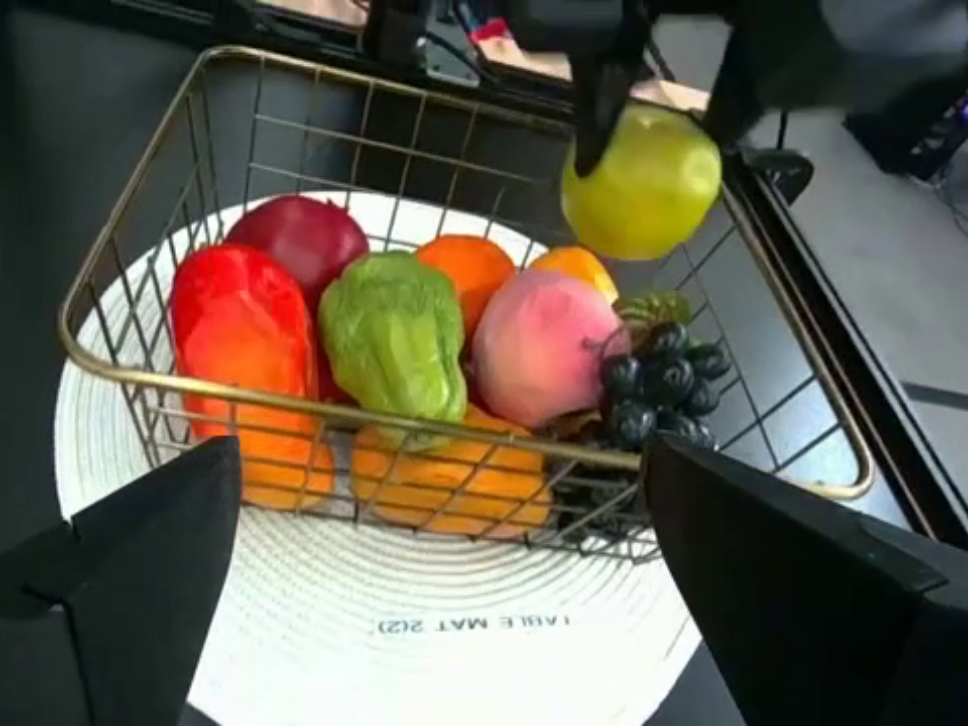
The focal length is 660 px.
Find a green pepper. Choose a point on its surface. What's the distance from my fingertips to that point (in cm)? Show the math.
Where the fingertips would meet: at (461, 469), depth ≈ 10.9 cm
Green pepper: at (392, 337), depth ≈ 26.5 cm
Ahead = object depth - fingertip depth = 26.5 - 10.9 = 15.6 cm
Right of the fingertips ≈ -1.3 cm
Down from the fingertips ≈ -2.6 cm
Total distance = √(ahead² + right² + down²) = √(15.6² + (-1.3)² + (-2.6)²) = 15.9 cm
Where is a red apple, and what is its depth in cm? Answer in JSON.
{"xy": [295, 238], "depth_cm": 32.3}
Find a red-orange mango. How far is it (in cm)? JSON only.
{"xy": [240, 364], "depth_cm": 26.6}
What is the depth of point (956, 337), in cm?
214.3
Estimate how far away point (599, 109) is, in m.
0.274
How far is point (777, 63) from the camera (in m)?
0.215
